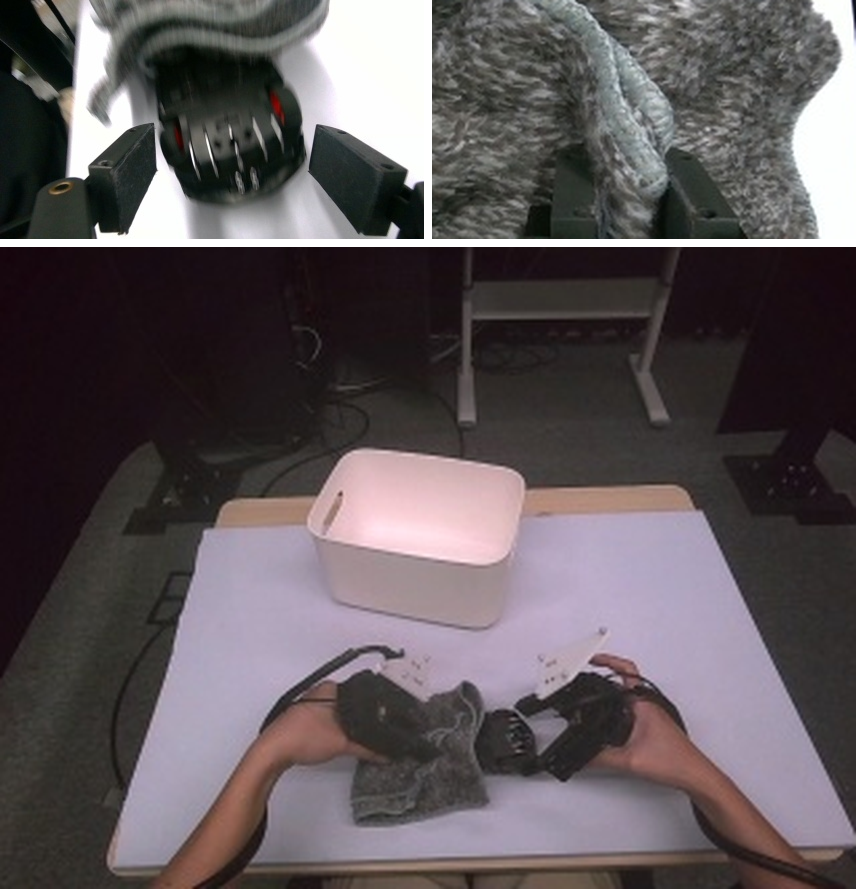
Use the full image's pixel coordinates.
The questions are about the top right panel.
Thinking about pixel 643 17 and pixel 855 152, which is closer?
pixel 643 17

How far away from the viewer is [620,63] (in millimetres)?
97

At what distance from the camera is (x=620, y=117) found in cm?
9.0

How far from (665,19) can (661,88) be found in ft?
0.065

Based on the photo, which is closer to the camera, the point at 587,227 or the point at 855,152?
the point at 587,227

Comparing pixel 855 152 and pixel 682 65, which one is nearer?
pixel 682 65

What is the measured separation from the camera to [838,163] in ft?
0.569

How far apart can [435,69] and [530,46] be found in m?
0.034

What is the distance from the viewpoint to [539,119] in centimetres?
10.9

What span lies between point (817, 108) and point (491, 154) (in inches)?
4.98

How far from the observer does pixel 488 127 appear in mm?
109

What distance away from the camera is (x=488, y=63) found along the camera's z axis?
10.4cm

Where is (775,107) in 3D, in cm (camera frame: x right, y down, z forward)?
(3.7, -0.3, 13.5)

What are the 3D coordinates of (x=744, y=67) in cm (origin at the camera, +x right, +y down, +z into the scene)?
(2.7, -1.4, 12.9)

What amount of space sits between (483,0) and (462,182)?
0.144 ft

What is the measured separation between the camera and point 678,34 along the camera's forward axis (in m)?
0.112

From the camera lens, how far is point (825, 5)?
20.0cm
